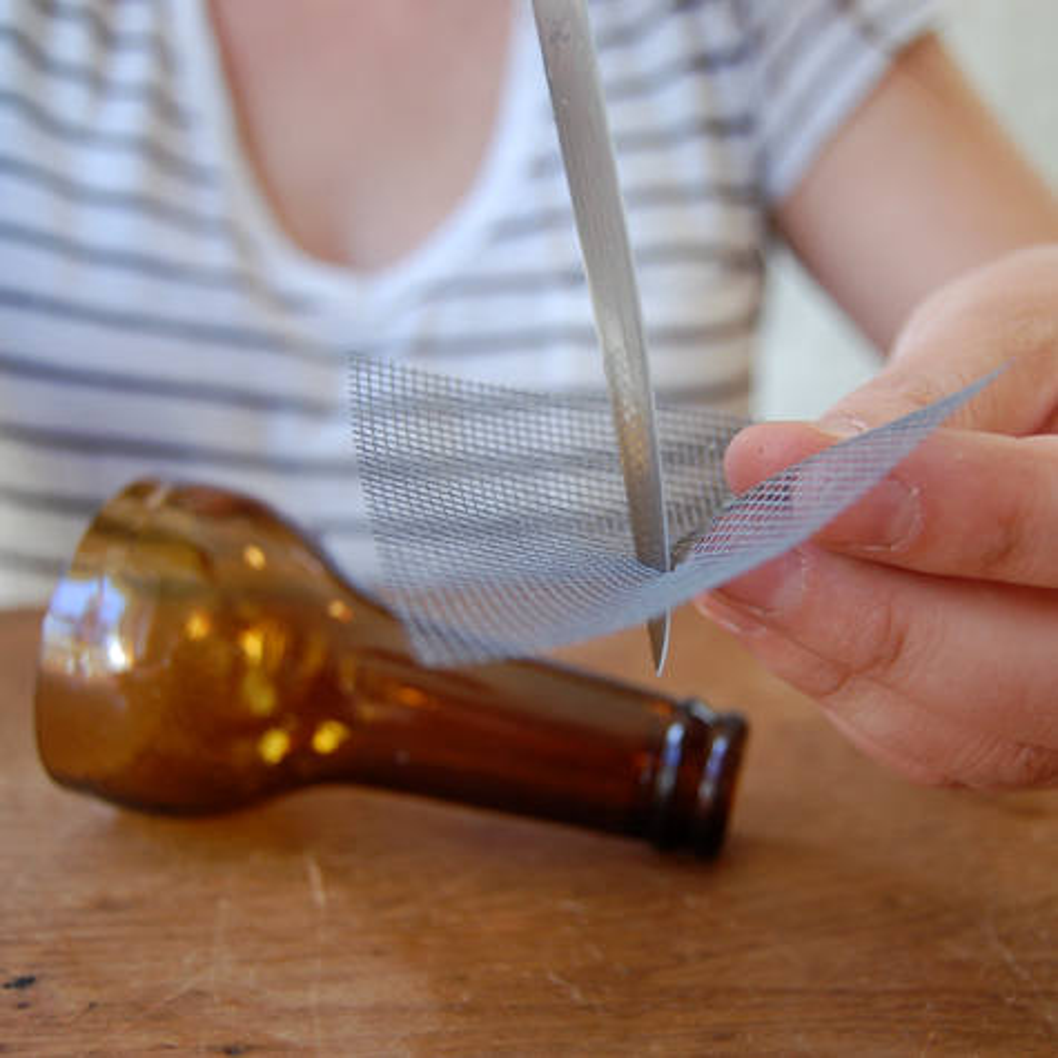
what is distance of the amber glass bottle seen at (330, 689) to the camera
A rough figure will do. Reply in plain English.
From where the picture was taken, the amber glass bottle seen at (330, 689) is about 31 cm away.

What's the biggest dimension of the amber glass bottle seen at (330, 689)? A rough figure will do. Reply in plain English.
The longest measurement of the amber glass bottle seen at (330, 689) is around 13 cm.

